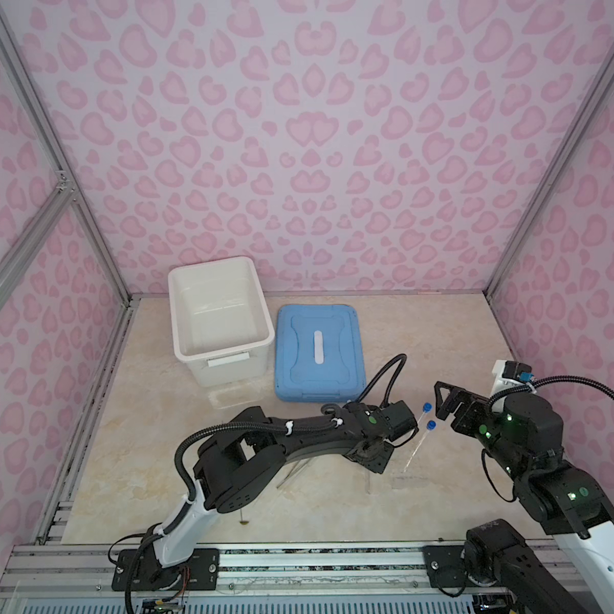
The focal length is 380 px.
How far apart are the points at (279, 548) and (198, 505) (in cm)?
33.3
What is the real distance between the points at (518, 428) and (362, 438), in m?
0.221
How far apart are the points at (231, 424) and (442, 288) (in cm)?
97.0
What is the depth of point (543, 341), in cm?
103.9
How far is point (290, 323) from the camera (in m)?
1.140
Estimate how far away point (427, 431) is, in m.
0.784
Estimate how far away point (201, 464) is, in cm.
54.3
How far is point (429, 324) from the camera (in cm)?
115.6
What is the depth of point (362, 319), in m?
1.166
